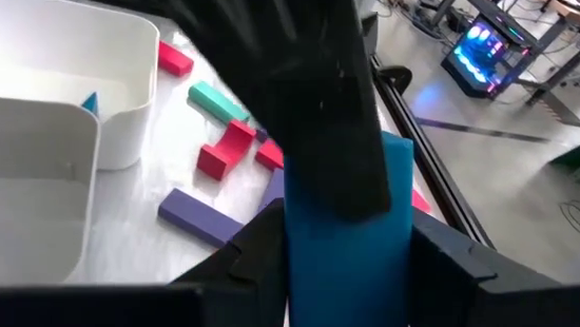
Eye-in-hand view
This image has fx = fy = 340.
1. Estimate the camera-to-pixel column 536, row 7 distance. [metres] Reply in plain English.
3.01m from the camera.
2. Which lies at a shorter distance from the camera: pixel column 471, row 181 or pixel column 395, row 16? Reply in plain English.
The closer one is pixel column 471, row 181.
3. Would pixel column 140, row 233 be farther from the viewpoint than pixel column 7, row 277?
Yes
